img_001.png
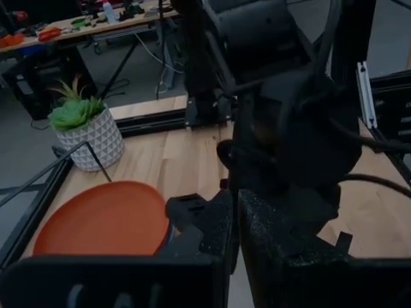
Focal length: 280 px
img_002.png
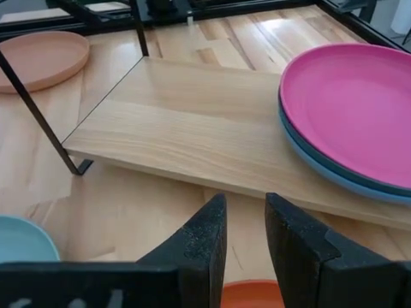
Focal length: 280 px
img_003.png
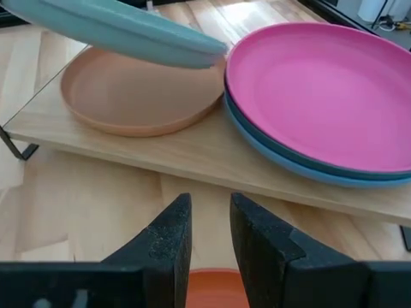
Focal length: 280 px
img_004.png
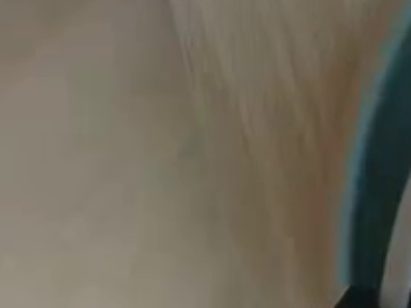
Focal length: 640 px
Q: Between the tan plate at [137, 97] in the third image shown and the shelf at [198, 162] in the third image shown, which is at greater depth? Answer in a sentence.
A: The tan plate is further.
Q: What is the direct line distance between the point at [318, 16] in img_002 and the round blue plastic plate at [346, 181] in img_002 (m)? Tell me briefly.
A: Roughly 0.52 m.
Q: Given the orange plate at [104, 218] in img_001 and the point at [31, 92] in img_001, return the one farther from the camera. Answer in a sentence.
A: The point at [31, 92] in img_001 is the more distant one.
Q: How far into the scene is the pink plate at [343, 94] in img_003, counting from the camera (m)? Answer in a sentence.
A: It's 0.28 m away.
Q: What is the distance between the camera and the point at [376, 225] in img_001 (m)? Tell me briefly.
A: 0.43 m.
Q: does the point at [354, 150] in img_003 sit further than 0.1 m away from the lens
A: Yes.
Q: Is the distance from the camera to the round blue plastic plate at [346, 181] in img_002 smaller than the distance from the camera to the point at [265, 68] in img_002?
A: Yes.
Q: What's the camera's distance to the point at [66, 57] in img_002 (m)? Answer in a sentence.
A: The camera is 0.50 m from the point at [66, 57] in img_002.
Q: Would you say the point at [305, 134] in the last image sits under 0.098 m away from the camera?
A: No.
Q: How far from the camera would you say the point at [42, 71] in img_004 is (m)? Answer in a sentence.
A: That's 0.18 m.
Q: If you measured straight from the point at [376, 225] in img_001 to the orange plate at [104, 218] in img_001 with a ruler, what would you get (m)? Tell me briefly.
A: Approximately 0.44 m.
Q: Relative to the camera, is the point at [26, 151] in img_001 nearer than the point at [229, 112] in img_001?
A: No.
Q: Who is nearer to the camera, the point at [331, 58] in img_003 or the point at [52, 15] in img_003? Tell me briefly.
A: Should be the point at [52, 15] in img_003.
